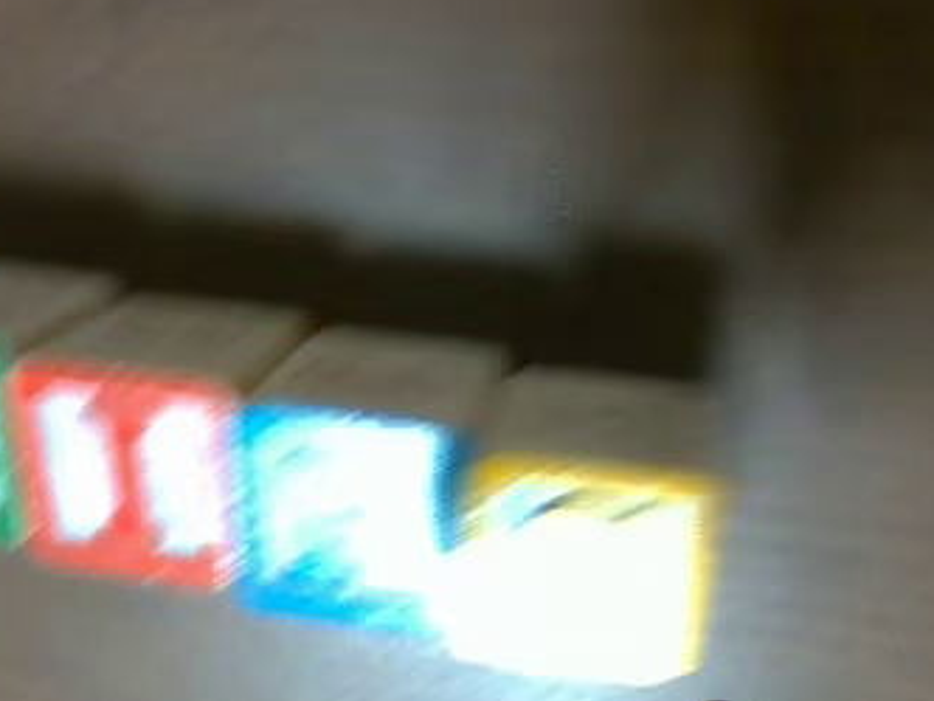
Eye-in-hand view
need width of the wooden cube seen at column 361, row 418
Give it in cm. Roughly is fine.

3

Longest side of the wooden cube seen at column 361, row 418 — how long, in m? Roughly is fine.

0.04

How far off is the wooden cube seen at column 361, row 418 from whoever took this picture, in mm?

111

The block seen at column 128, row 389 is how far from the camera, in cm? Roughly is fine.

11

